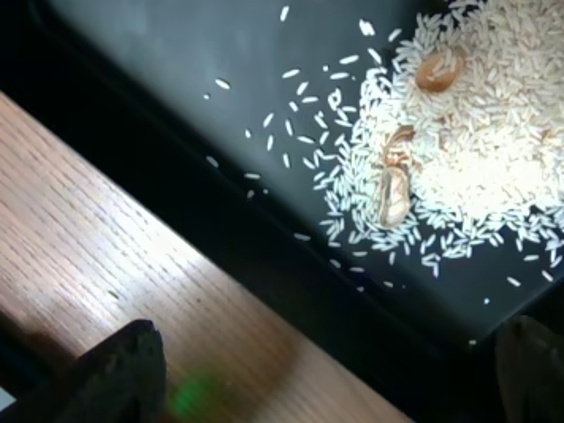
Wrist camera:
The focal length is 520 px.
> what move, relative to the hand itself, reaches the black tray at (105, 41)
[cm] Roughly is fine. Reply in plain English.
I'd say 9 centimeters left, 3 centimeters up and 14 centimeters forward.
